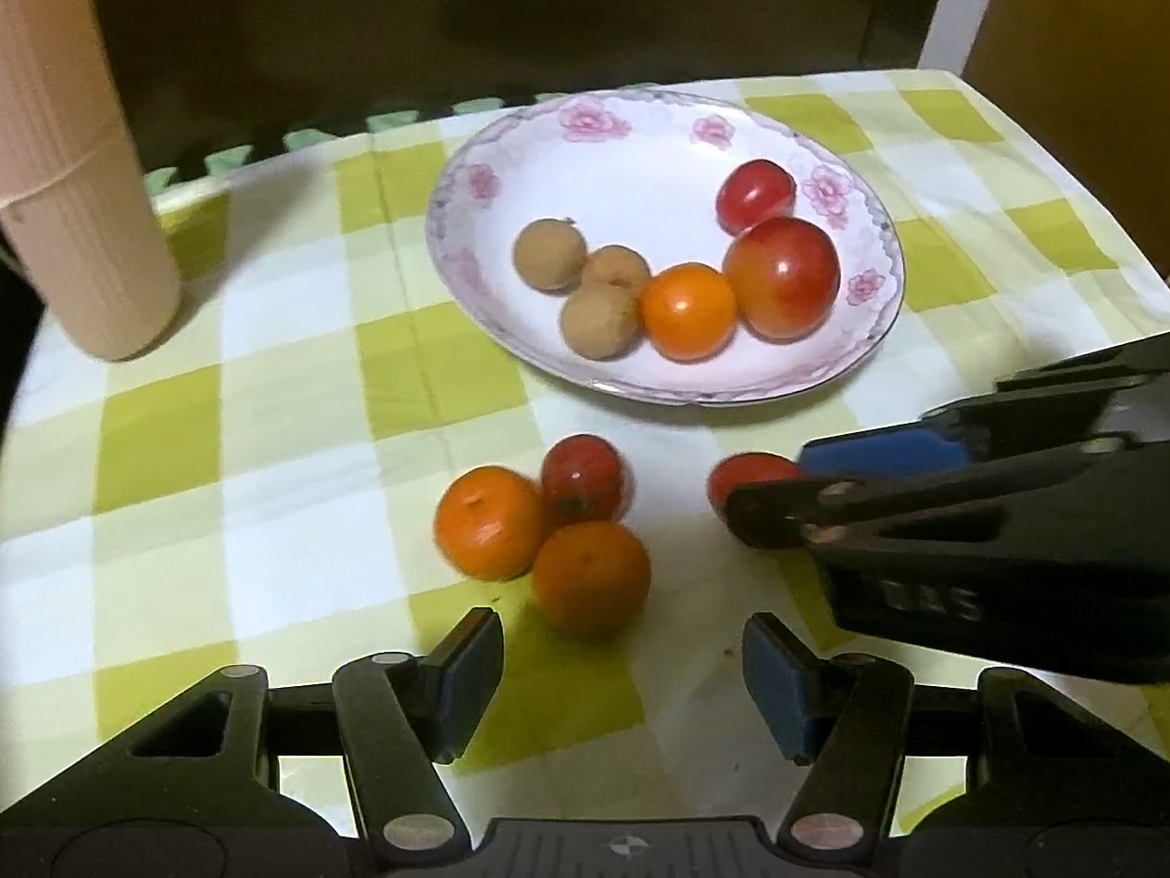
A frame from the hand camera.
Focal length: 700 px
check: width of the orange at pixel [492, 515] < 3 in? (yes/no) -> yes
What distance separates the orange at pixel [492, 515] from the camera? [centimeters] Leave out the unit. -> 18.6
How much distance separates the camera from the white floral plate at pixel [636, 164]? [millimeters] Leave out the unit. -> 293
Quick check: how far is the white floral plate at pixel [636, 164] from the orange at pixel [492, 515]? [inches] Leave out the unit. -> 7.5
